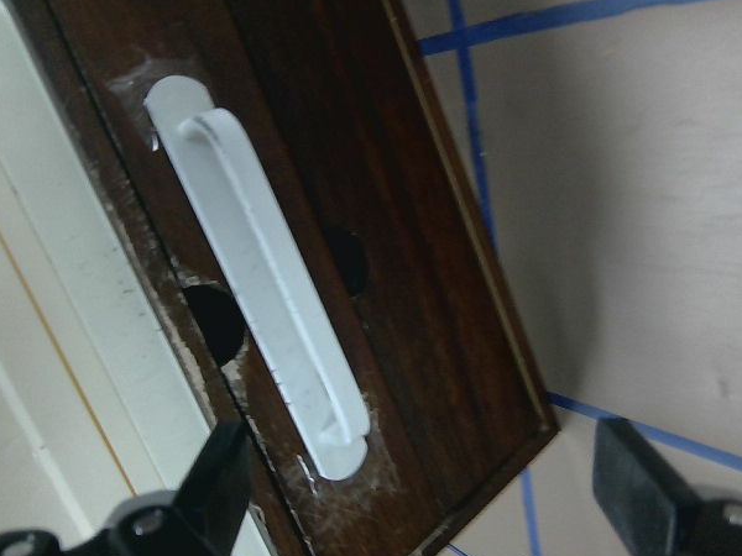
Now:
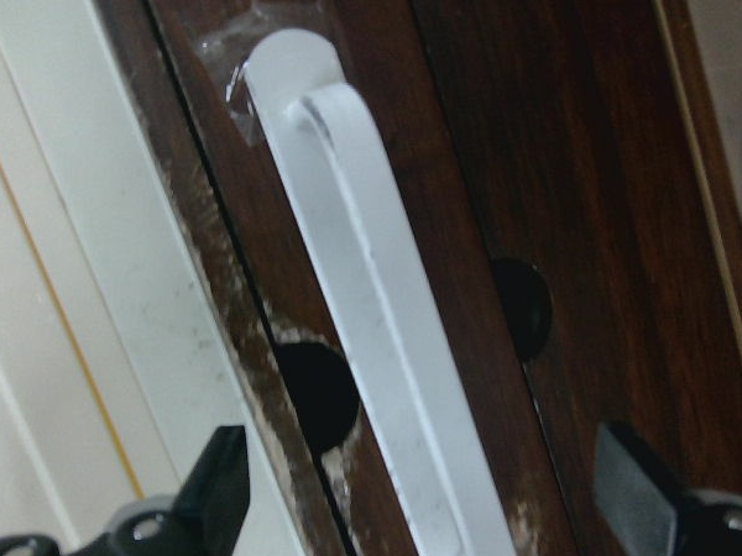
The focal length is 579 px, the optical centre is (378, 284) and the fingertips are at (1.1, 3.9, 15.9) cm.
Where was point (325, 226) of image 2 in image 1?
[211, 203]
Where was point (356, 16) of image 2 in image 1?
[218, 69]
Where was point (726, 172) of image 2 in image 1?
[464, 172]
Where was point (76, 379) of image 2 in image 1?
[32, 319]
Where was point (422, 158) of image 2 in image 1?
[270, 161]
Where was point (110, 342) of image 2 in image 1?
[57, 291]
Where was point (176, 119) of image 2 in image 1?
[99, 132]
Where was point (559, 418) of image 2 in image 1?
[381, 334]
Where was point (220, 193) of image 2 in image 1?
[134, 182]
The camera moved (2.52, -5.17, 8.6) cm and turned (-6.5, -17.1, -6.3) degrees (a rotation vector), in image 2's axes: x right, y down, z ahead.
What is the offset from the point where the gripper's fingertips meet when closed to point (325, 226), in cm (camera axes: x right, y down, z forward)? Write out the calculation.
In image 1: (211, 203)
Lens distortion: small
Without the rotation = (211, 203) rotated by (6.5, 17.1, 6.3) degrees = (400, 130)
Shift in y = 130 - 226 = -96 px
Pixels from centre = 130 - 284 = -154 px
Depth = (focal length · move down - pixels from centre · move ahead) / shift = (579 · (-5.17) - (-154) · 8.6) / (-96) = (-2993.43 - (-1324.4)) / (-96) = -1669.03 / (-96) = 17.4 cm
Right of the camera = (x - centre x) · depth / focal length = (325 - 378) · 17.4 / 579 = -1.6 cm
Down from the camera = (y - centre y) · depth / focal length = (226 - 284) · 17.4 / 579 = -1.7 cm
Offset = (right, down, depth) - fingertips = (-1.6, -1.7, 17.4) - (1.1, 3.9, 15.9) = (-2.7, -5.6, 1.5) cm
Would closing now pinch that exact spot? no
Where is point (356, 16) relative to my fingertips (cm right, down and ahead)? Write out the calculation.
In image 1: (218, 69)
Lens distortion: small
Without the rotation = (218, 69) rotated by (6.5, 17.1, 6.3) degrees = (419, -9)
Shift in x = 419 - 356 = 63 px
Pixels from centre = 419 - 378 = 41 px
Depth = (focal length · move right - pixels from centre · move ahead) / shift = (579 · 2.52 - 41 · 8.6) / 63 = (1459.08 - 352.6) / 63 = 1106.48 / 63 = 17.6 cm
Right of the camera = (x - centre x) · depth / focal length = (356 - 378) · 17.6 / 579 = -0.7 cm
Down from the camera = (y - centre y) · depth / focal length = (16 - 284) · 17.6 / 579 = -8.1 cm
Offset = (right, down, depth) - fingertips = (-0.7, -8.1, 17.6) - (1.1, 3.9, 15.9) = (-1.8, -12.0, 1.7) cm
Would closing now pinch that exact spot? no
